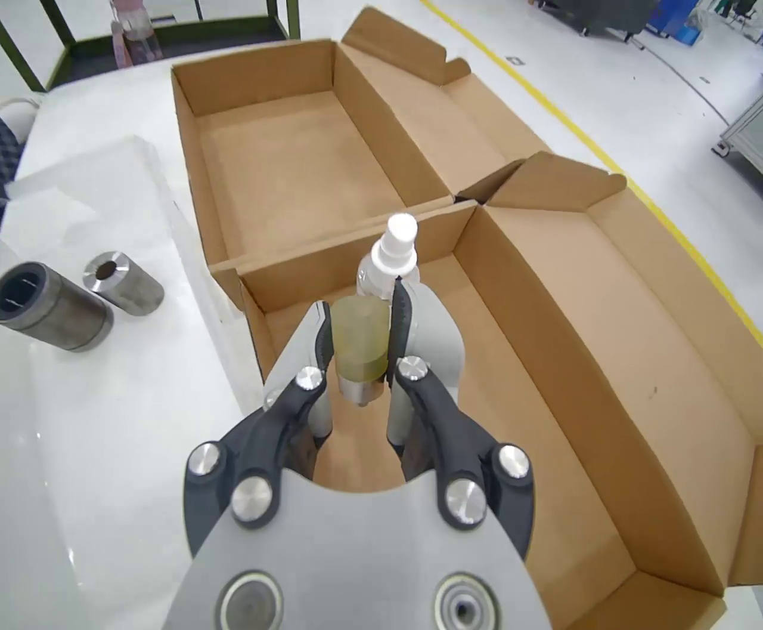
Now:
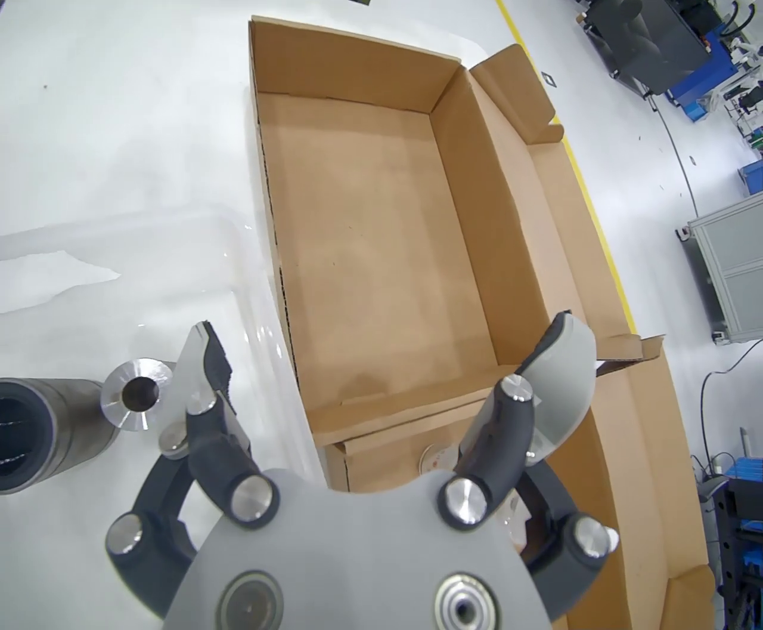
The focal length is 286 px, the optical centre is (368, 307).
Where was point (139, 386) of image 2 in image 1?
[106, 266]
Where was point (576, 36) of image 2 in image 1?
[532, 17]
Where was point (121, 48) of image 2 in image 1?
[111, 121]
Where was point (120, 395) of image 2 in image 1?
[94, 272]
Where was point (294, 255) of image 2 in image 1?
[230, 200]
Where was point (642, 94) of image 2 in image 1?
[622, 39]
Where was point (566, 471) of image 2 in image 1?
[516, 306]
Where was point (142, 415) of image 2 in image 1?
[104, 281]
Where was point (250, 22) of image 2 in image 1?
[173, 70]
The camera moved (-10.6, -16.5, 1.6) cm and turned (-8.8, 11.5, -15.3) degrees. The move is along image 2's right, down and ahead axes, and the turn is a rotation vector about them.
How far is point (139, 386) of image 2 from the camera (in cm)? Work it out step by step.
Same point in image 1: (106, 266)
Lens distortion: small
With the camera's turn undone = (106, 266) rotated by (8.8, -11.5, 15.3) degrees = (-13, 102)
Parallax in y = 102 − 386 = -284 px
Pixels from centre = 102 − 307 = -205 px
Depth = (focal length × move down − pixels from centre × move ahead) ÷ parallax = (286 × (-16.5) − (-205) × 1.6) ÷ (-284) = (-4719 − (-328)) ÷ (-284) = -4391 ÷ (-284) = 15.5 cm
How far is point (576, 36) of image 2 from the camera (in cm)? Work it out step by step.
Same point in image 1: (532, 17)
Lens distortion: too large to triangulate
Depth by eye ≈ 236.5 cm
